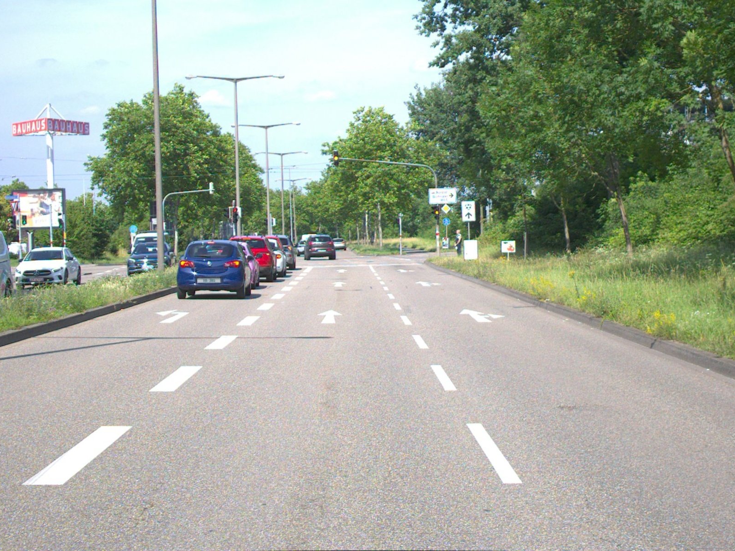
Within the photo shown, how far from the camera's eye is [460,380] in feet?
55.5

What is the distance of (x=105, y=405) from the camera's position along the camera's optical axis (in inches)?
570

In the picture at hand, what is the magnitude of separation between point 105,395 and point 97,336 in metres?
8.74

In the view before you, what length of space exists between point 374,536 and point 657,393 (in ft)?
25.9

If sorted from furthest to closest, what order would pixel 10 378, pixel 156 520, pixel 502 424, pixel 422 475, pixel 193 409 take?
pixel 10 378
pixel 193 409
pixel 502 424
pixel 422 475
pixel 156 520

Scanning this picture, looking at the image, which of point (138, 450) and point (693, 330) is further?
point (693, 330)

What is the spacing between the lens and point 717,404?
570 inches

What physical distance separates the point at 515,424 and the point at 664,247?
35756 mm

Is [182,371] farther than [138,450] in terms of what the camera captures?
Yes

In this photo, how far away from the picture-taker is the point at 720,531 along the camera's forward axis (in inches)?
324

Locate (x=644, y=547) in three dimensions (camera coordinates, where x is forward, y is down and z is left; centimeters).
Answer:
(793, 136, -139)

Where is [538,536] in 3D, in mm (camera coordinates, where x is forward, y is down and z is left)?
(8210, 1353, -890)

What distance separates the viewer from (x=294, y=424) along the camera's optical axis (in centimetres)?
1316

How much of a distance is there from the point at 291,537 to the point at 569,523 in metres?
1.56

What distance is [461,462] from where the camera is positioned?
10977 mm

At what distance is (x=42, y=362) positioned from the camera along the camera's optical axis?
19.4 metres

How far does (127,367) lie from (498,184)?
178 ft

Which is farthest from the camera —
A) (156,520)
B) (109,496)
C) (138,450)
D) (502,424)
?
(502,424)

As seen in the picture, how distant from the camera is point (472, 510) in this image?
899cm

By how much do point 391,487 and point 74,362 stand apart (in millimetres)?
10347

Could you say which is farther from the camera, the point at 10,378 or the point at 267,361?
the point at 267,361

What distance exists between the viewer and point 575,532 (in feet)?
27.1

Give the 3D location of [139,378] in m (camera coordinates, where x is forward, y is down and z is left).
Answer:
(17.31, 1.13, 2.50)
